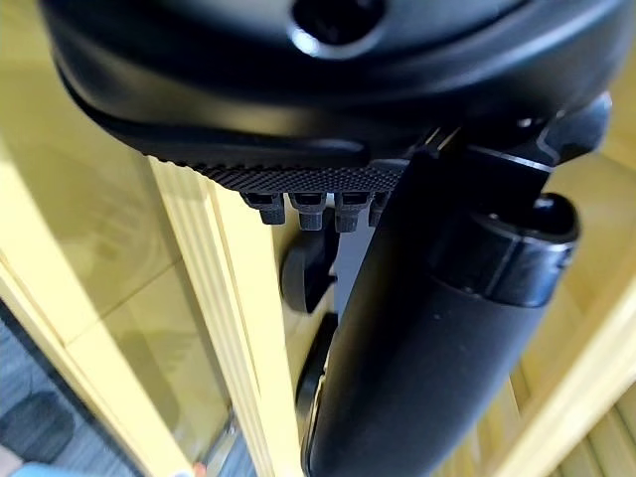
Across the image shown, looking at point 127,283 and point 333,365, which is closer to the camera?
point 333,365

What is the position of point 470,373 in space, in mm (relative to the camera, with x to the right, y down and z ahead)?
(29, 26, 63)

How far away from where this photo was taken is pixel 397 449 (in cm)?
7.7

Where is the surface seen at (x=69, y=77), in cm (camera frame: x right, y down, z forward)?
(-4.6, -3.0, 5.2)

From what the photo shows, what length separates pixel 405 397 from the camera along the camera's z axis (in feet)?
0.225

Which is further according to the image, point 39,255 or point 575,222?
point 39,255

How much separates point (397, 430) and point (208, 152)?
0.078 metres

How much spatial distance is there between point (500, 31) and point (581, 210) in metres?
0.339

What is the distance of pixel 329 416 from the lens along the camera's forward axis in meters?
0.085

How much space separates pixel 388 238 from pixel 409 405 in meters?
0.039

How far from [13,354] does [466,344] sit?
0.936m

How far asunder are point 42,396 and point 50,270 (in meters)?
0.400

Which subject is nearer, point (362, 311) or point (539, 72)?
point (539, 72)

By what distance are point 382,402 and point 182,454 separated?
1.156m

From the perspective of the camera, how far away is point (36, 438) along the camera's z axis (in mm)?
693

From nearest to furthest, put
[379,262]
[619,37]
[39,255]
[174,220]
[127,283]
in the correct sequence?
[619,37] → [379,262] → [174,220] → [39,255] → [127,283]

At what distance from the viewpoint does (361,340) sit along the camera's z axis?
70 millimetres

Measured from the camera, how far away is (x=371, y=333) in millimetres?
67

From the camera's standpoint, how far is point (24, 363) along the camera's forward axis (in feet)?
2.151

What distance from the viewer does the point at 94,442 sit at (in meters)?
0.844

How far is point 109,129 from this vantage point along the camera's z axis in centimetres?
6.1

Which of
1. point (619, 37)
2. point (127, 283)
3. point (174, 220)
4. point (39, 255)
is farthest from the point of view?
point (127, 283)

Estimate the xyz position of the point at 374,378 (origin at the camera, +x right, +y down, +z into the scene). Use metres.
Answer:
(0.009, 0.029, 0.070)
